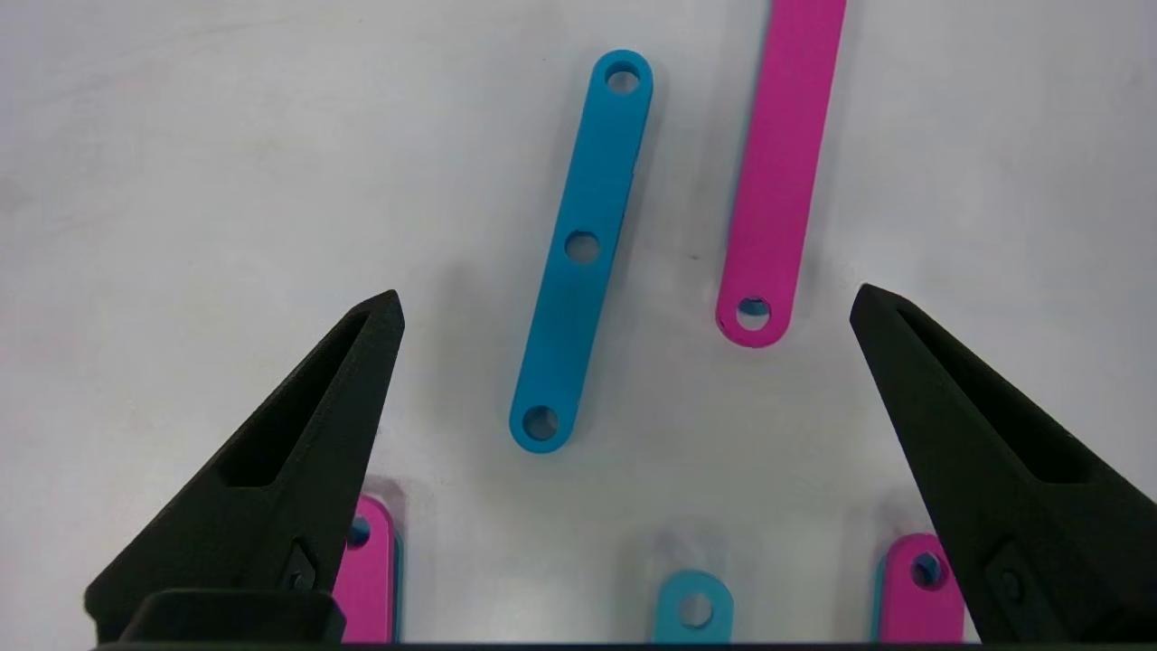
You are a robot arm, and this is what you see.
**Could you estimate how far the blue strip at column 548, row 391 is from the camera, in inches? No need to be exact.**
6 in.

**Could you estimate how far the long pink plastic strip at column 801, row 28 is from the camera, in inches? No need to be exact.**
7 in.

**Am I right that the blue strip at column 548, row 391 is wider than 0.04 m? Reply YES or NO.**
NO.

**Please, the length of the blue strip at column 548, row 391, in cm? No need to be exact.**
12 cm.

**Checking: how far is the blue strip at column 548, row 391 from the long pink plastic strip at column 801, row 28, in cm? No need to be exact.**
13 cm.

